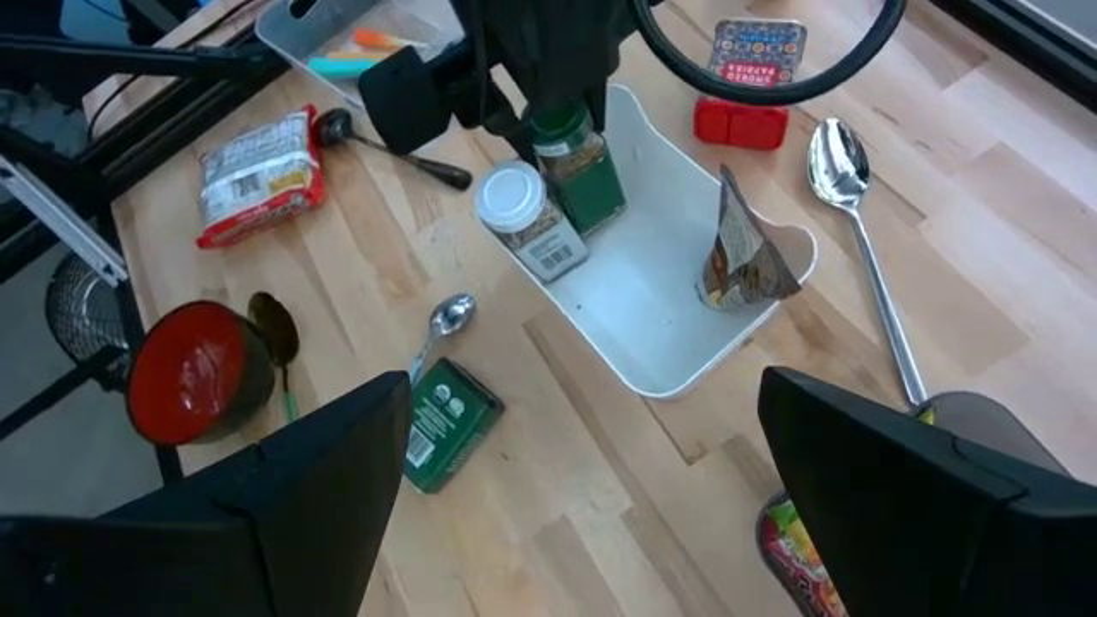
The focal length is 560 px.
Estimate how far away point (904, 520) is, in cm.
7.6
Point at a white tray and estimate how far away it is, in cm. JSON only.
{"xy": [672, 326], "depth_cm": 40.0}
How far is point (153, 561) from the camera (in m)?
0.046
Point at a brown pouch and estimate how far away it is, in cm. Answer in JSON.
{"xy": [746, 257], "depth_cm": 31.3}
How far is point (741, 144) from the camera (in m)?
0.426
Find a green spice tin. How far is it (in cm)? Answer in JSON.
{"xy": [449, 420], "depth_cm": 39.6}
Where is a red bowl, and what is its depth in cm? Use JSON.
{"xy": [197, 367], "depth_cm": 46.2}
